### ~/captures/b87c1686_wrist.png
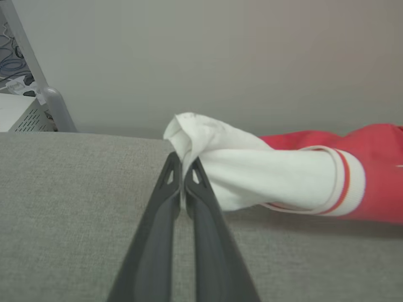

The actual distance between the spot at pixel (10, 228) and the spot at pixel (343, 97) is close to 49.2 centimeters.
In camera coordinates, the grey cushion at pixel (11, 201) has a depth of 14.9 centimeters.
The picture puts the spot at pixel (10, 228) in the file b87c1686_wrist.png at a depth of 13.6 centimeters.
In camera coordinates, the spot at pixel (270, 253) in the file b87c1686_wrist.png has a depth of 16.7 centimeters.
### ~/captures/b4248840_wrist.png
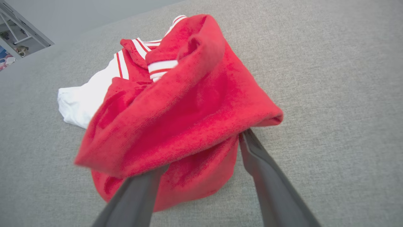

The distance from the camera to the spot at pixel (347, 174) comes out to 12.2 centimeters.
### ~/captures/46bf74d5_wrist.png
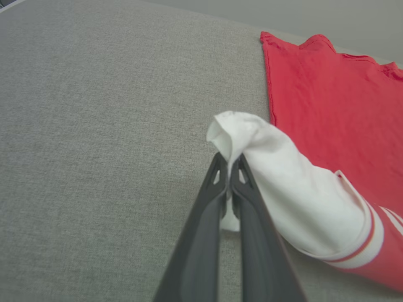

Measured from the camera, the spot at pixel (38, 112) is 20.1 centimeters away.
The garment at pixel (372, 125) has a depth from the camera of 23.9 centimeters.
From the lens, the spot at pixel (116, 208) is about 16.6 centimeters away.
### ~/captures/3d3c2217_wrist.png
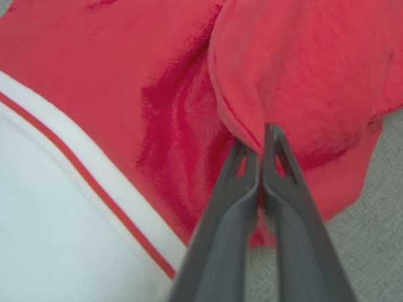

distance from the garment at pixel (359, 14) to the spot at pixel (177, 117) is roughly 9.8 centimeters
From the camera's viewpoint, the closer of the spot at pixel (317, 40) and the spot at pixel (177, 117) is the spot at pixel (317, 40).
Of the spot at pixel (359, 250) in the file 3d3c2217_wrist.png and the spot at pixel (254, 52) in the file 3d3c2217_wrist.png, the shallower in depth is the spot at pixel (254, 52) in the file 3d3c2217_wrist.png.
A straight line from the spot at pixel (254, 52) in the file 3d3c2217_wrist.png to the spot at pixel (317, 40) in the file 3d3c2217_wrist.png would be 2.9 centimeters long.
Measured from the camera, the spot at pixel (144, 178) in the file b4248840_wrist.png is 6.9 centimeters away.
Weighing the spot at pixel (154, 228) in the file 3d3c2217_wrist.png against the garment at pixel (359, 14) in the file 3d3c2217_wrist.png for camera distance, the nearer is the garment at pixel (359, 14) in the file 3d3c2217_wrist.png.
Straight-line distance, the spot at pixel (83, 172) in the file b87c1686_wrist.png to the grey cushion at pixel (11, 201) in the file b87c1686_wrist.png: 6.1 centimeters.
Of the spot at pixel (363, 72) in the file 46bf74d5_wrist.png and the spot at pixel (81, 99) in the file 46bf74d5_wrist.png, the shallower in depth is the spot at pixel (81, 99) in the file 46bf74d5_wrist.png.
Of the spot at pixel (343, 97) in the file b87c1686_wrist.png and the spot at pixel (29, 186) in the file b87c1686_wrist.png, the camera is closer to the spot at pixel (29, 186) in the file b87c1686_wrist.png.
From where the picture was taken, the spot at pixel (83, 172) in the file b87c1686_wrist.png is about 18.2 centimeters away.
